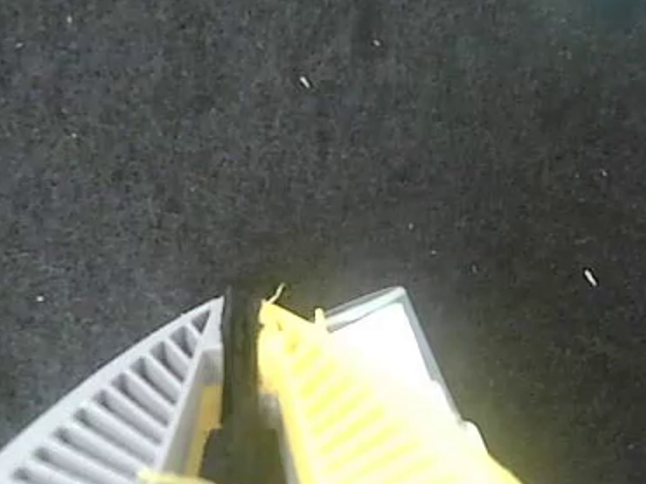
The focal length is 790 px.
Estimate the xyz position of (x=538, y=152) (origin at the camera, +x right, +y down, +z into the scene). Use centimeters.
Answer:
(3.7, -1.6, 13.7)

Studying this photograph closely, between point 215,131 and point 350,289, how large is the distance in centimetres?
3.6

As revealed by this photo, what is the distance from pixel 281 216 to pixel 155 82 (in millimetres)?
31

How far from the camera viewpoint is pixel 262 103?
0.441 ft

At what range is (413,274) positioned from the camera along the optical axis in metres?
0.135

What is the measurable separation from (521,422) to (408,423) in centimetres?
4.2

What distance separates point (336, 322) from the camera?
0.134 m

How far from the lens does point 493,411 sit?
136mm

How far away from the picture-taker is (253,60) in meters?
0.134

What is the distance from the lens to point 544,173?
137mm

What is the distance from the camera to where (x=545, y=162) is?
13.7 cm

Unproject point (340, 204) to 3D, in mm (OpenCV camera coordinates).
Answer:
(3, -6, 135)

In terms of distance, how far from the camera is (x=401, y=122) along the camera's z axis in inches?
5.33

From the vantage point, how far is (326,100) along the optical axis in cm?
13.5

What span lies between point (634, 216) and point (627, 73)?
2.5 centimetres

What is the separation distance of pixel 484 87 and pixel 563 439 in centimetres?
6.1

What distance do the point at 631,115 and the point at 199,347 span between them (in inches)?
3.30

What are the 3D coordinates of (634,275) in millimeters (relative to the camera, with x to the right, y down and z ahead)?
(53, 6, 137)
